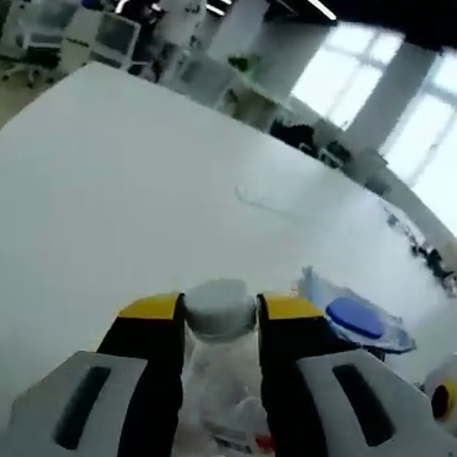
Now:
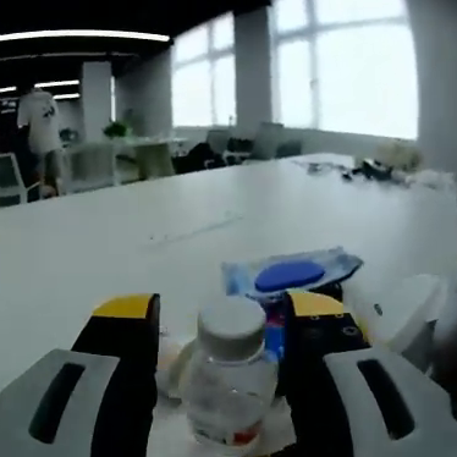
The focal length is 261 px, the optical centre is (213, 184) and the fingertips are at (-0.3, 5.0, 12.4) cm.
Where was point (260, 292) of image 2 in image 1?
[331, 320]
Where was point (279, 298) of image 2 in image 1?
[342, 337]
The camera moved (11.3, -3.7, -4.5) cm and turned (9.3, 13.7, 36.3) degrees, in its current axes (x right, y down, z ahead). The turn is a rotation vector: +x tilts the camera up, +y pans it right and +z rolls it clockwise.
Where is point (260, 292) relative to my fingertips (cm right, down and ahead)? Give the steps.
In image 1: (331, 320)
Lens distortion: too large to triangulate
Depth ≈ 35.7 cm
Right of the camera ≈ 7.0 cm
Down from the camera ≈ 16.0 cm
Offset = (right, down, depth) − fingertips = (7.0, 16.0, 35.7) − (-0.3, 5.0, 12.4) = (7.3, 11.0, 23.3) cm
Between the fingers? no
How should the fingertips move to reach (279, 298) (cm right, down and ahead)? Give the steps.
In image 1: (342, 337)
Lens distortion: too large to triangulate
Depth ≈ 32.6 cm
Right of the camera ≈ 9.0 cm
Down from the camera ≈ 15.7 cm
Offset = (right, down, depth) − fingertips = (9.0, 15.7, 32.6) − (-0.3, 5.0, 12.4) = (9.3, 10.7, 20.2) cm
Between the fingers? no
